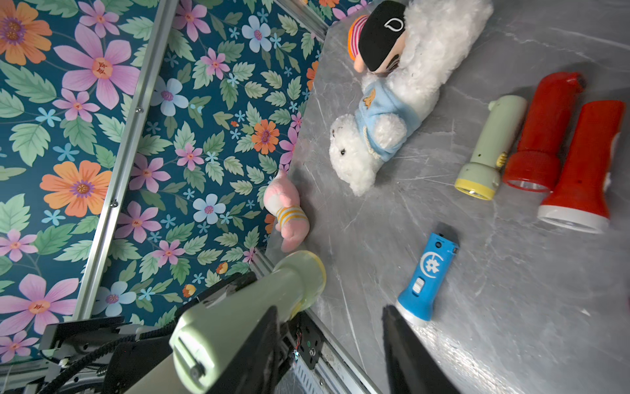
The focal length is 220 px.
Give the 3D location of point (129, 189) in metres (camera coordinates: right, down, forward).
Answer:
(-0.464, -0.005, 0.521)

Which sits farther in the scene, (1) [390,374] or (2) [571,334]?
(2) [571,334]

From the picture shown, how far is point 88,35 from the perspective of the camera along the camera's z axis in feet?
1.40

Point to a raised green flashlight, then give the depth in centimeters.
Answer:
[222, 324], 12.0 centimeters

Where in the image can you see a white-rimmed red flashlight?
[589, 160]

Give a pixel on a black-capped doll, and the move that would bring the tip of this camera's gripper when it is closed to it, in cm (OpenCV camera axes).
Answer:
[378,36], offset (9.2, -30.4, 29.2)

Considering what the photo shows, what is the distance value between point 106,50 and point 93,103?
105mm

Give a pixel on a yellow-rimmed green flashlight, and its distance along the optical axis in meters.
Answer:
(494,140), 0.271 meters

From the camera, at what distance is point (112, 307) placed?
0.55m

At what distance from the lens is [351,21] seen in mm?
608

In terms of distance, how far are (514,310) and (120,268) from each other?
0.78 meters

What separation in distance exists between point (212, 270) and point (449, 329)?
0.65 metres

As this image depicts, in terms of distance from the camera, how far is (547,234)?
24.4cm

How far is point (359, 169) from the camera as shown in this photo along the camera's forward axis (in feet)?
1.24

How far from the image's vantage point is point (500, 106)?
0.899 ft

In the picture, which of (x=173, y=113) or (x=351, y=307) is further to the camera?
(x=173, y=113)

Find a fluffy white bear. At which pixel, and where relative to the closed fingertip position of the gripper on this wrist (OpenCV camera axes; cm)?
[351, 163], offset (4.6, -9.7, 28.6)

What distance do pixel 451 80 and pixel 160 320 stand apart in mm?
880

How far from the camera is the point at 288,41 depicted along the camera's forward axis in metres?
0.69

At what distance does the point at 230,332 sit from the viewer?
0.12 m

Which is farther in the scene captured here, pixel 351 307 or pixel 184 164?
pixel 184 164

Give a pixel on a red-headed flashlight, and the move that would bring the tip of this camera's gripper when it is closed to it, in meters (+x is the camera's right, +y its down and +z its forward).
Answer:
(545, 130), offset (0.235, -0.112, 0.140)

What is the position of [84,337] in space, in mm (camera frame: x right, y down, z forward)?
(-340, 191, 311)
